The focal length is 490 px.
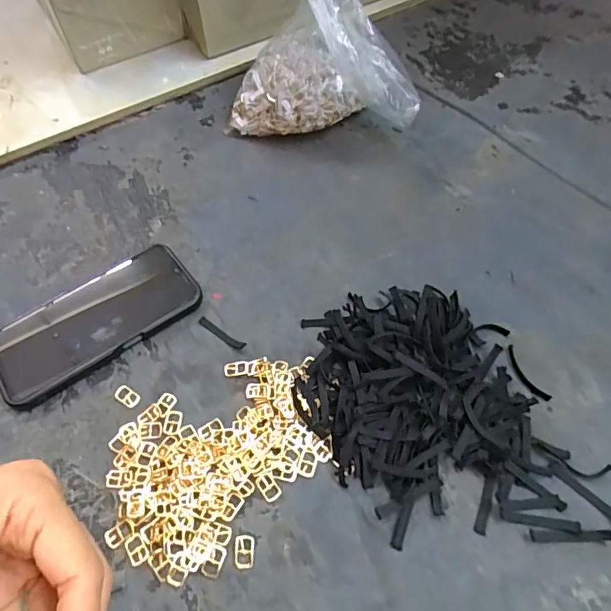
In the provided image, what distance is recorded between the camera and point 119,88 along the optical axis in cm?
56.2

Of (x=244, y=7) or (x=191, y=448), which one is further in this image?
(x=244, y=7)

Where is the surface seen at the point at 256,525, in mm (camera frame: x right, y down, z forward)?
(-32, 140, 312)

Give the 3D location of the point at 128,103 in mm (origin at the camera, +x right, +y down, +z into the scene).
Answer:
(-199, -228, 529)

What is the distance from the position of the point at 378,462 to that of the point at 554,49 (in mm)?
560

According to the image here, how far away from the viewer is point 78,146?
522 millimetres

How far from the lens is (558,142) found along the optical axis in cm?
51.2

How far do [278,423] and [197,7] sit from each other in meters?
0.483

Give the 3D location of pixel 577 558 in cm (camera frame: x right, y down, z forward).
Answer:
(16.1, 15.0, 30.3)

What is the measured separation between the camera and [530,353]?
377mm

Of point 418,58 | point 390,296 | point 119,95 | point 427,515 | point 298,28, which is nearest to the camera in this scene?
point 427,515

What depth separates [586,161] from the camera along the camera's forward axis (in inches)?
19.59

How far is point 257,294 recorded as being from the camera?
0.411m

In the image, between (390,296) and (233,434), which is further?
(390,296)

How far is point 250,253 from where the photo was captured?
1.430 feet

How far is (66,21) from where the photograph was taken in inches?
20.73

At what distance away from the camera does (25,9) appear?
668 mm

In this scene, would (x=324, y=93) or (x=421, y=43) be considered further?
(x=421, y=43)

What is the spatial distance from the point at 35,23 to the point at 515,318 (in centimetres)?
72.1

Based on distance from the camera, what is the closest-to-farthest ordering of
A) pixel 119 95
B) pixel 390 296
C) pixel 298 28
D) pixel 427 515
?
1. pixel 427 515
2. pixel 390 296
3. pixel 298 28
4. pixel 119 95

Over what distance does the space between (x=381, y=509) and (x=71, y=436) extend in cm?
22.0

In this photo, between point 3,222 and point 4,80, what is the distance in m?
0.233

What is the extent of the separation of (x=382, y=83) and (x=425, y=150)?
3.48 inches
